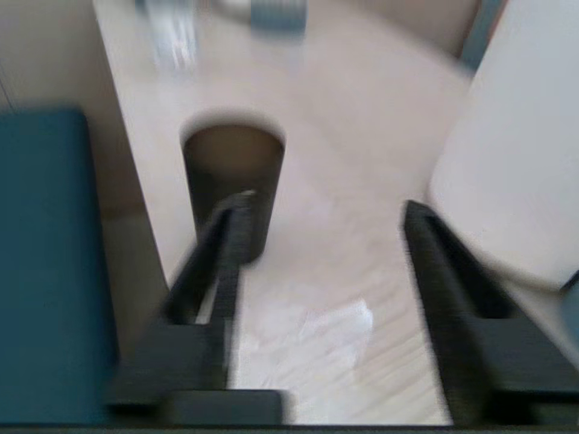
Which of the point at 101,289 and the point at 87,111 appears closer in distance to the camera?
the point at 101,289

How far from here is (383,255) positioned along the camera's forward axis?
1.289 feet

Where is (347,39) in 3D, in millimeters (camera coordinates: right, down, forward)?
(132, -405, 891)

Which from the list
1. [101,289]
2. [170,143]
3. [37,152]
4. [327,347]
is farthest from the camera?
[37,152]

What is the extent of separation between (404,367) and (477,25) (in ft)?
5.01

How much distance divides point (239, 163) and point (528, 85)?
240 millimetres

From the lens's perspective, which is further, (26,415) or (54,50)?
(54,50)

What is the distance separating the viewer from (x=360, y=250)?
0.40m

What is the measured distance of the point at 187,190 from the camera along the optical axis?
43.0 cm

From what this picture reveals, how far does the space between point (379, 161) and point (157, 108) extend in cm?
32.3

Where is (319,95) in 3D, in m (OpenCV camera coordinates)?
(0.051, -0.205, 0.660)

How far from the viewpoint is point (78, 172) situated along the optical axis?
2.913 feet

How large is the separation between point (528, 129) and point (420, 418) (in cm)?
23.8

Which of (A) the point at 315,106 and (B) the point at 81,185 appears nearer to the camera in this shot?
(A) the point at 315,106

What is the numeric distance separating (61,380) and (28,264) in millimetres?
247

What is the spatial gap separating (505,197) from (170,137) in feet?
1.28

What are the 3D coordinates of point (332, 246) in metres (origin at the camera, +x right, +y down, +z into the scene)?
(0.043, 0.030, 0.393)

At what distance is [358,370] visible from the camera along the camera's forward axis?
0.970 ft

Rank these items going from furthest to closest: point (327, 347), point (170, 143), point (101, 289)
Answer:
point (101, 289) > point (170, 143) > point (327, 347)

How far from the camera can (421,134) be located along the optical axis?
0.60 m

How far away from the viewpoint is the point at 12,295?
0.63 metres

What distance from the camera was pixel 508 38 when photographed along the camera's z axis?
0.32 m

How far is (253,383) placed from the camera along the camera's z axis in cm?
27.8
